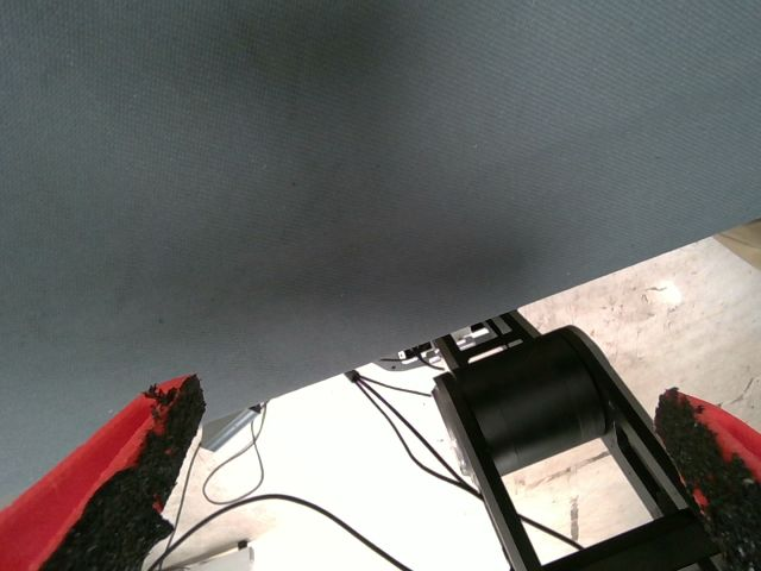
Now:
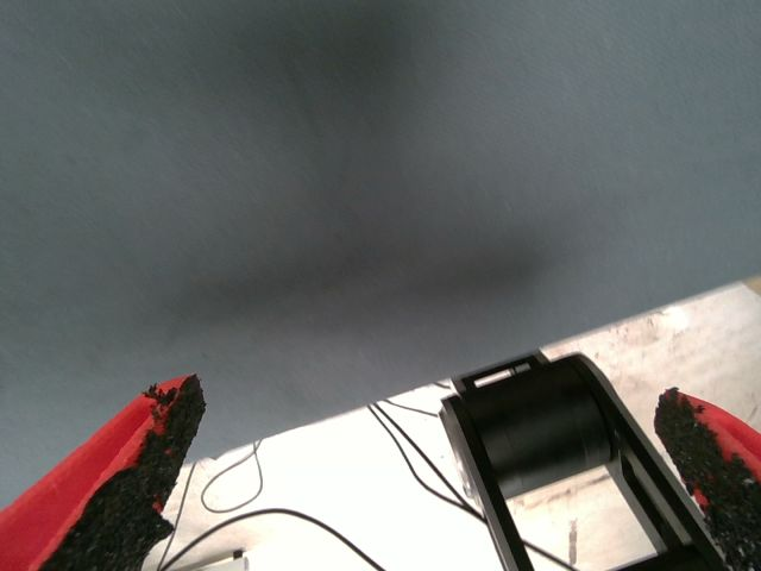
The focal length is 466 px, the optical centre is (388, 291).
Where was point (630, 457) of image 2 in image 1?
[625, 426]
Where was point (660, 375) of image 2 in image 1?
[656, 351]
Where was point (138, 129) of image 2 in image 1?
[53, 56]
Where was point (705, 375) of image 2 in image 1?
[701, 349]
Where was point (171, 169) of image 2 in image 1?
[98, 105]
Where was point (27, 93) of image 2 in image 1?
out of view
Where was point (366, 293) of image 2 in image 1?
[329, 246]
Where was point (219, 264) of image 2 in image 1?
[164, 216]
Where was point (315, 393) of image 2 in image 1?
[284, 358]
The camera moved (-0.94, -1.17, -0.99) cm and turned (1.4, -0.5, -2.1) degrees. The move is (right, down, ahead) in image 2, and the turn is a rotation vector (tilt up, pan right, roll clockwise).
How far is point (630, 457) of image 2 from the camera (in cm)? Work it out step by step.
Same point in image 1: (625, 426)
Lens distortion: small
Without the rotation = (625, 426) rotated by (-1.4, 0.5, 2.1) degrees = (627, 448)
Parallax in y = 448 - 457 = -9 px, too small to triangulate
Depth ≈ 45.1 cm
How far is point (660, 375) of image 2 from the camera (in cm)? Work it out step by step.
Same point in image 1: (656, 351)
Lens distortion: small
Without the rotation = (656, 351) rotated by (-1.4, 0.5, 2.1) degrees = (660, 373)
Parallax in y = 373 - 375 = -2 px, too small to triangulate
Depth ≈ 183.7 cm
